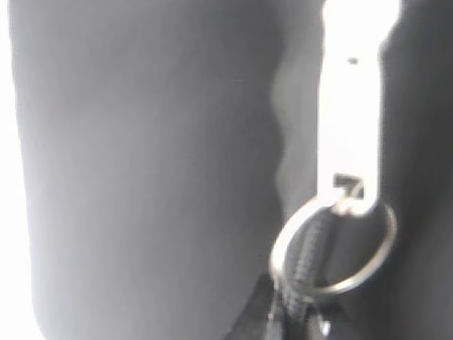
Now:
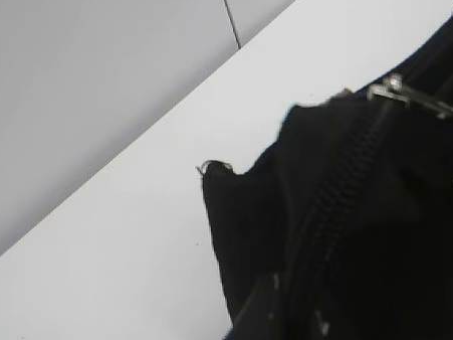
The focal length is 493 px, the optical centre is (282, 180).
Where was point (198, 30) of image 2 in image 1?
out of view
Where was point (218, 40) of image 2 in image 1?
out of view
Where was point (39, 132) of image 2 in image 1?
out of view
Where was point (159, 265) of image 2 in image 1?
out of view
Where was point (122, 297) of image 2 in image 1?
out of view
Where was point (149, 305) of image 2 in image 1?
out of view
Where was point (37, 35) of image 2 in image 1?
out of view
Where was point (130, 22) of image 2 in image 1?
out of view
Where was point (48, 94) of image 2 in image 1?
out of view
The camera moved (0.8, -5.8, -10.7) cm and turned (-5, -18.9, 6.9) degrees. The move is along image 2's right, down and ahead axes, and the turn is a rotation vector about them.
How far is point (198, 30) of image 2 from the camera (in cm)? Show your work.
Match in image 1: out of view, so can't triangulate
Depth by eye ≈ 48.2 cm
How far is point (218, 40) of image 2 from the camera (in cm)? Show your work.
Match in image 1: out of view, so can't triangulate
Depth by eye ≈ 50.9 cm
